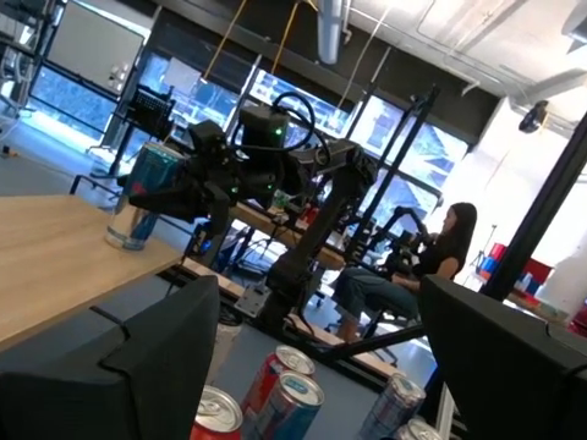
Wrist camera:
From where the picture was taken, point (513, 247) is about 2.5 feet away.
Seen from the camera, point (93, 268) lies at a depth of 1.3 feet.
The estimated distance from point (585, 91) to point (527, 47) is 2.4 feet.
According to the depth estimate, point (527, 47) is 12.4 feet from the camera.
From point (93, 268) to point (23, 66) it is 15.8 feet.
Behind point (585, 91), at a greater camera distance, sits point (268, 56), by 2.9 feet.
